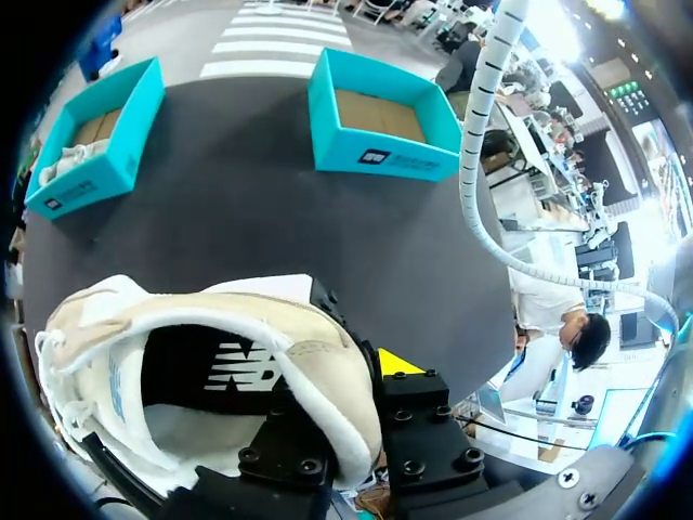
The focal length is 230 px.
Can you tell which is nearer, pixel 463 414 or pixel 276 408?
pixel 276 408

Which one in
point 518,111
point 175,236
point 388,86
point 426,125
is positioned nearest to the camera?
point 175,236

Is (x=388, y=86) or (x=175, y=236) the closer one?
(x=175, y=236)

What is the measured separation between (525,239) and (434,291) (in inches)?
110.58

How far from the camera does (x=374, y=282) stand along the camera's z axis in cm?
46.9

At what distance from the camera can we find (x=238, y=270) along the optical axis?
356 mm

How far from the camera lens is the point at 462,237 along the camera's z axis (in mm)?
619

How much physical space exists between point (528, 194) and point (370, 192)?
2.116 meters

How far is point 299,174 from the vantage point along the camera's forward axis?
0.428 metres

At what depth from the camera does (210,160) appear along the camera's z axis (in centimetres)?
34.7

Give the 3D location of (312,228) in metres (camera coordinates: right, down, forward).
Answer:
(-0.095, -0.074, 0.427)

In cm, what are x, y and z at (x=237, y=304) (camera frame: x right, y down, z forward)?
(-4.5, 1.4, 7.4)

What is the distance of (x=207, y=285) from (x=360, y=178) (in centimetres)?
38.7

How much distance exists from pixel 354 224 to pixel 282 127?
28.5cm

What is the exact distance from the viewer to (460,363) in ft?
1.818

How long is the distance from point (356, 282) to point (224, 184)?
32.7 centimetres

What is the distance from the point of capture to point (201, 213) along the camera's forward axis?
33.4cm

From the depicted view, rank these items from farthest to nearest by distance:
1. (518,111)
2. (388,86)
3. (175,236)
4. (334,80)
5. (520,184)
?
(520,184) > (518,111) > (388,86) > (334,80) > (175,236)

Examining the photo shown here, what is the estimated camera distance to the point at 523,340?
3.318 feet

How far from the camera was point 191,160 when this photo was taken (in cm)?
32.6

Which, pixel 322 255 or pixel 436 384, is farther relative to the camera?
pixel 322 255

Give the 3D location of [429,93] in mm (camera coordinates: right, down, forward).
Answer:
(213, -545, 544)

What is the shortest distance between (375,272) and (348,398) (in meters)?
0.412
